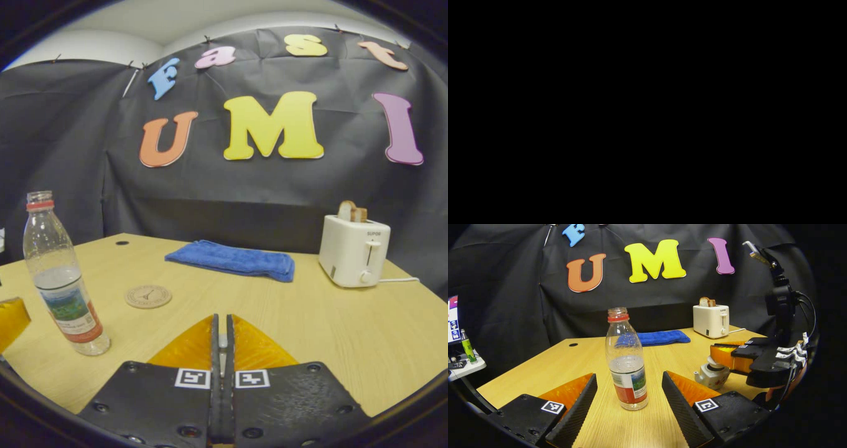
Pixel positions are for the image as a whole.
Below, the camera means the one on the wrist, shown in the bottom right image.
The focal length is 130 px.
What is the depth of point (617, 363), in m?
0.167
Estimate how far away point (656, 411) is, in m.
0.174
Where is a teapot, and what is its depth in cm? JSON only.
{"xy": [712, 375], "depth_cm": 17.7}
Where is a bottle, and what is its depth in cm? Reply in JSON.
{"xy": [626, 360], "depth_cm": 16.6}
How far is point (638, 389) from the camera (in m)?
0.174
